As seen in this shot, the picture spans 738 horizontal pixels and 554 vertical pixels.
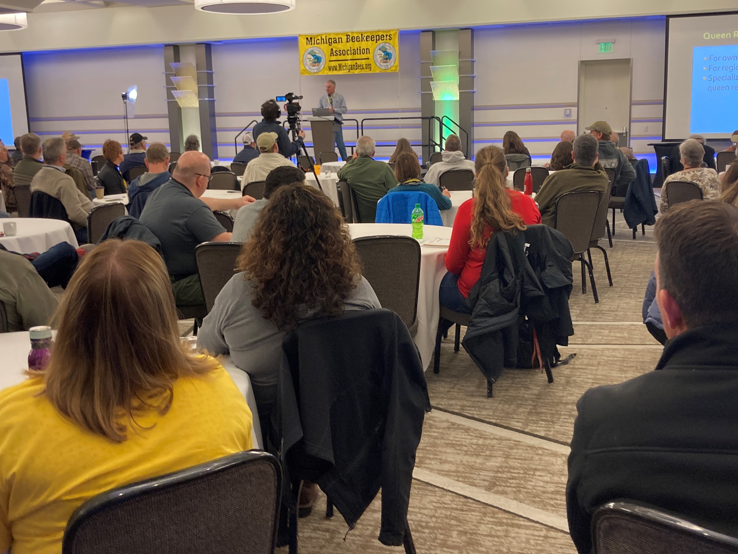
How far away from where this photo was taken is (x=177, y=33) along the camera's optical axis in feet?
50.0

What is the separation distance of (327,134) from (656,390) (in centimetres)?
1111

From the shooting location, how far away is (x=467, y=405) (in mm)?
4086

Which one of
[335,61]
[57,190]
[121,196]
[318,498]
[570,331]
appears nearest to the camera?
[318,498]

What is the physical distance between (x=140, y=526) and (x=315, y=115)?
465 inches

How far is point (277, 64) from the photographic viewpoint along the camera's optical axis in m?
15.5

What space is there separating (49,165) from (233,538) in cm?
620

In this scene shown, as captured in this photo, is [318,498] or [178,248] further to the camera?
[178,248]

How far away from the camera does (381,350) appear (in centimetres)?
227

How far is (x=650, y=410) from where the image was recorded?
1.18m

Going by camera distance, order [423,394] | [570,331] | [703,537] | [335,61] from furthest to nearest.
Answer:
[335,61] → [570,331] → [423,394] → [703,537]

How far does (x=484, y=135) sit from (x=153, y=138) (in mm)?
7163

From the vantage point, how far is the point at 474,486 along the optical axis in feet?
10.5

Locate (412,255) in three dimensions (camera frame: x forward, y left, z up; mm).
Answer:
(3709, -209, 104)

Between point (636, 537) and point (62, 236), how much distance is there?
5304 mm

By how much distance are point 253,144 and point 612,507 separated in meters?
9.17

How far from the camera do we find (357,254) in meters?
3.04

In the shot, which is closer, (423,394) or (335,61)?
(423,394)

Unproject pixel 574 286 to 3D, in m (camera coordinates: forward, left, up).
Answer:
(6.82, -1.83, -0.08)

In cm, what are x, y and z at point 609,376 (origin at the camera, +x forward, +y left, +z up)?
(443, -139, -58)

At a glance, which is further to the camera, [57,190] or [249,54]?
[249,54]

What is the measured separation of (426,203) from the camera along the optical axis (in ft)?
17.7

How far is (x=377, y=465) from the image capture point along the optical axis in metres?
2.37
